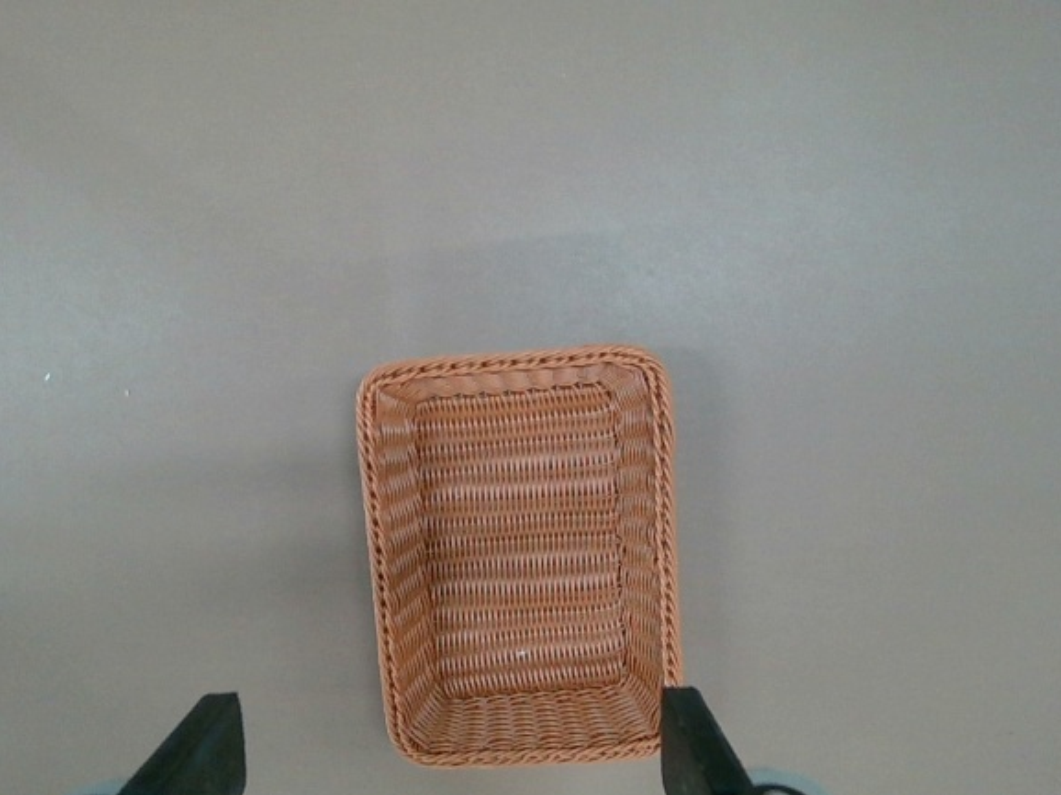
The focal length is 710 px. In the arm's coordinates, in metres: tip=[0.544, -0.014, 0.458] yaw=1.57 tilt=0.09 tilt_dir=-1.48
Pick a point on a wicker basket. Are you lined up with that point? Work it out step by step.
Wicker basket: at (518, 469)
Spot straight below the gripper: (526, 449)
Offset right in the picture ≈ -0.008 m
Offset up in the picture ≈ -0.016 m
Picture right, in the arm's axes = (cos(yaw), sin(yaw)) = (cos(1.57), sin(1.57)) = (0.001, 1.000)
Picture up, in the arm's axes = (-sin(yaw), cos(yaw)) = (-1.000, 0.001)
Move = offset right × picture right + offset up × picture up = -0.008 × (0.001, 1.000) + (-0.016) × (-1.000, 0.001) = (0.016, -0.008) m
Target = tip + move = (0.544, -0.014) + (0.016, -0.008) = (0.560, -0.022) m
Distance to move = √(0.016² + (-0.008)²) = 0.018 m
Lined up (within 0.02 m)? 0.018 < 0.02, so yes
